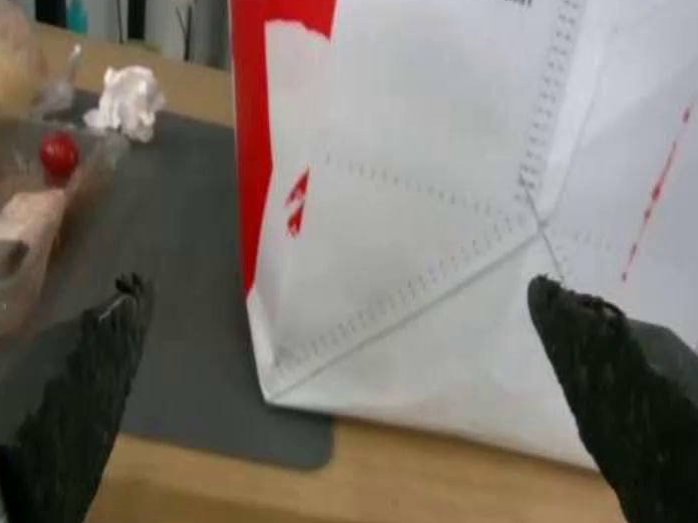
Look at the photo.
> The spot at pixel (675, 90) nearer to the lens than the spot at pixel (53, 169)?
yep
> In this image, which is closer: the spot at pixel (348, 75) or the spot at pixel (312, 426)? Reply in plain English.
Should be the spot at pixel (348, 75).
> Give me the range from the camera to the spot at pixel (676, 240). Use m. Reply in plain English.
Estimated at 0.221 m.
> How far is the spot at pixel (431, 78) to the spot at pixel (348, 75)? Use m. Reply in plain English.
Around 0.032 m.
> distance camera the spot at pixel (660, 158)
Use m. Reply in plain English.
Roughly 0.205 m.
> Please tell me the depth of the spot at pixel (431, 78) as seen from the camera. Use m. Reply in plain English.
It's 0.195 m away.
